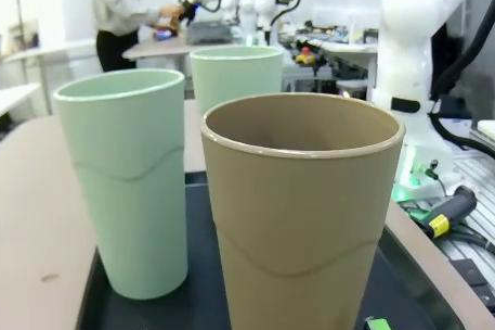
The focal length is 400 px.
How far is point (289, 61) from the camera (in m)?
2.082
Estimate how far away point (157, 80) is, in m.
0.276
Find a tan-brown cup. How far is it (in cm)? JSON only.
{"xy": [305, 249], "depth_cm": 14.5}
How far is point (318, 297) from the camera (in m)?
0.161
